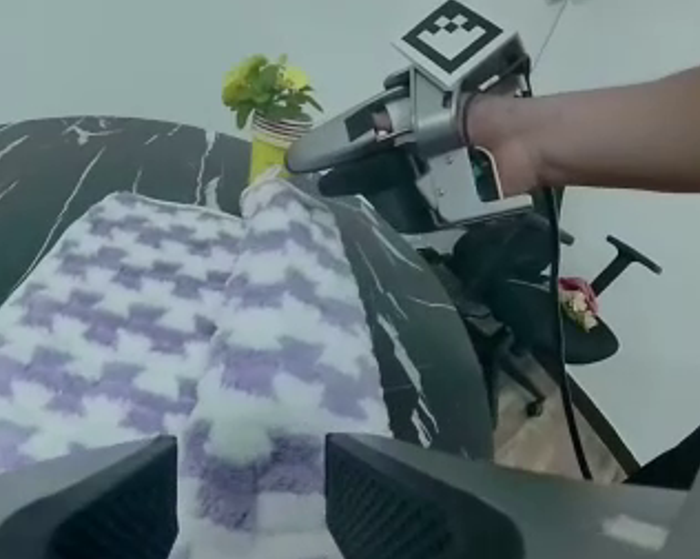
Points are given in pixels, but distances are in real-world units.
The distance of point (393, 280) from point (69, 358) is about 12 inches.
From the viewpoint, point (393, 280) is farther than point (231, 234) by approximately 3 inches.
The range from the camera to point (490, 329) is 52 inches.
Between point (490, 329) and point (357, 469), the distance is 54 inches.
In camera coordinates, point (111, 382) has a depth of 6 inches.
